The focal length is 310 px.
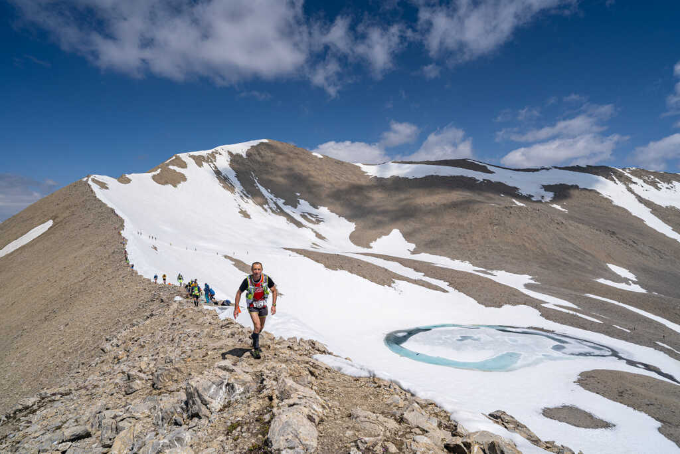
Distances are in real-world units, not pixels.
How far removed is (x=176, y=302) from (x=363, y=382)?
1029 centimetres

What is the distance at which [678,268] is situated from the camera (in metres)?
68.2

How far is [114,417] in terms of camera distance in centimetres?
629

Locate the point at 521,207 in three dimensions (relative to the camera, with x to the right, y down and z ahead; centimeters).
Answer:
(4737, -502, 7988)

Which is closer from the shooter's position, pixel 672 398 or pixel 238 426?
pixel 238 426

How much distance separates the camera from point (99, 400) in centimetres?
773

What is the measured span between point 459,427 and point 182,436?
5172 millimetres

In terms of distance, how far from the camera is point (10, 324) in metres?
20.4

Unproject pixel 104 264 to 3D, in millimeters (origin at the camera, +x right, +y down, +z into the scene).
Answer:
(-17535, 2770, 22812)

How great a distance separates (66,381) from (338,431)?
11274mm

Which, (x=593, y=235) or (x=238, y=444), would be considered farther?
(x=593, y=235)

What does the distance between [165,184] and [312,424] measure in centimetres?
7311

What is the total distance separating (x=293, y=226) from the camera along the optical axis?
75.5 metres

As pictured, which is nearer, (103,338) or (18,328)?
(103,338)

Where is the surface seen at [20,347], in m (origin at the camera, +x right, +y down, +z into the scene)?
(-17.91, 6.78, 17.19)

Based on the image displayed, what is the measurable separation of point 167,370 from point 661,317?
189ft

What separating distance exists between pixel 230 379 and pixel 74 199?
52159 millimetres

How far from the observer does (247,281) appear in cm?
821

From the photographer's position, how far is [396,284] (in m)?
42.3

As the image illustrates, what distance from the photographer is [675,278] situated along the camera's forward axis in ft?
204

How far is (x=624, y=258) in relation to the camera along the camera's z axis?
6812cm

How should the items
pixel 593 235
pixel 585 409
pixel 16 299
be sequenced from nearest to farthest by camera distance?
1. pixel 585 409
2. pixel 16 299
3. pixel 593 235

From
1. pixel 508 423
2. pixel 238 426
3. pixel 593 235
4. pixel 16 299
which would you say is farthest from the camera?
pixel 593 235
